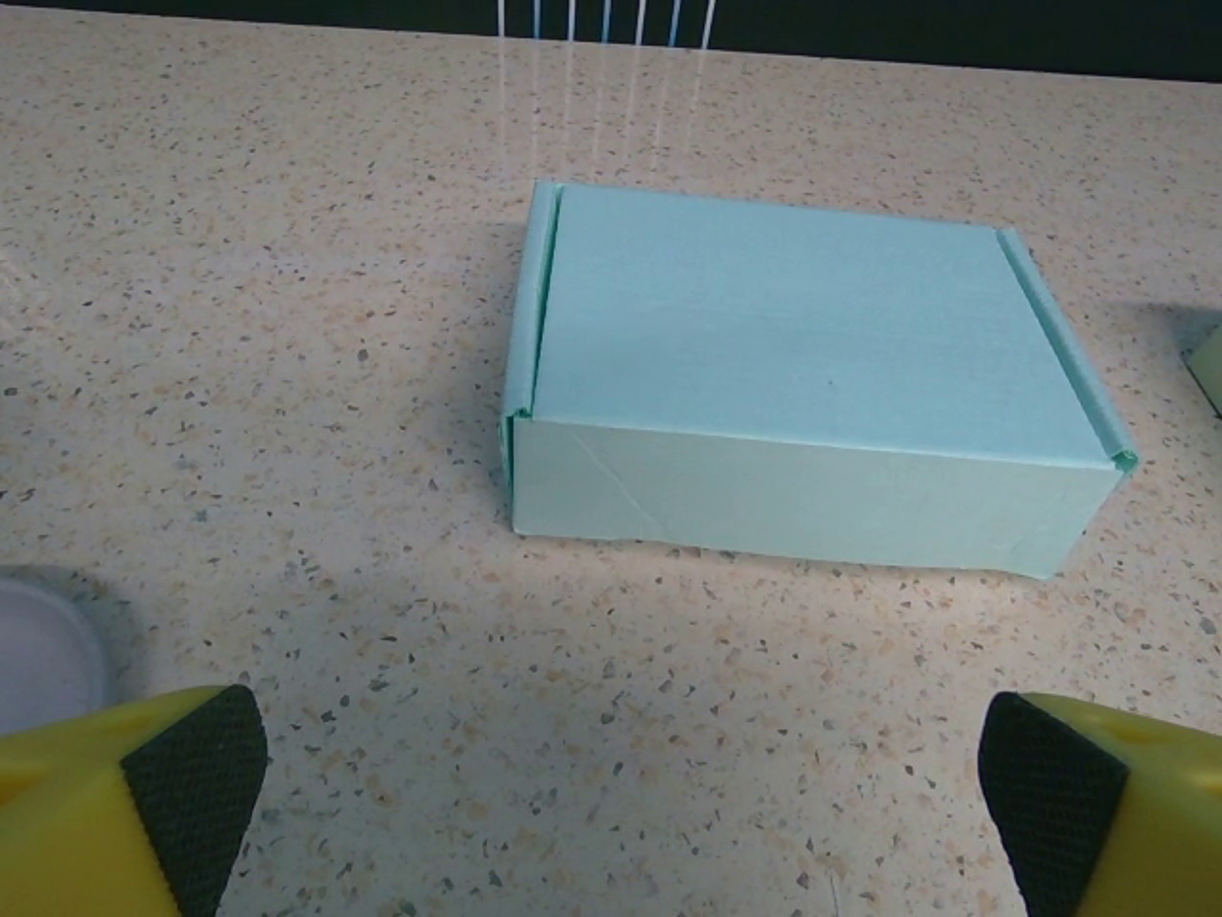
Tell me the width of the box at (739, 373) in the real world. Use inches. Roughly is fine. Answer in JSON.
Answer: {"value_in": 6}
